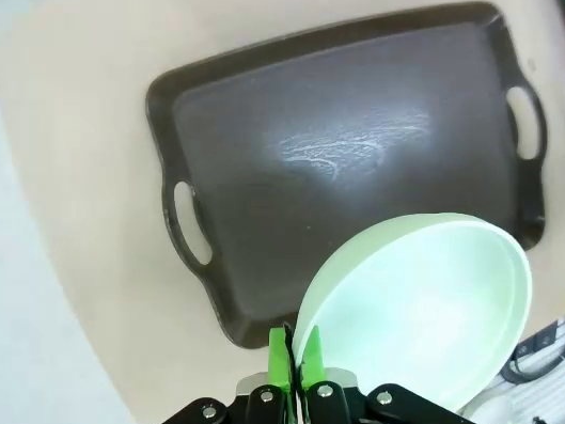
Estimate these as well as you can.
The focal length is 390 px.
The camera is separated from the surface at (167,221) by 36.8 cm.
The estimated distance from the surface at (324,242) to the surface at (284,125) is 12.6 cm.
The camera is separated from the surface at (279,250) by 39.1 cm.
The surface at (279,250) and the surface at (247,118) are 13.5 cm apart.
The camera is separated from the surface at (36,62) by 31.6 cm.
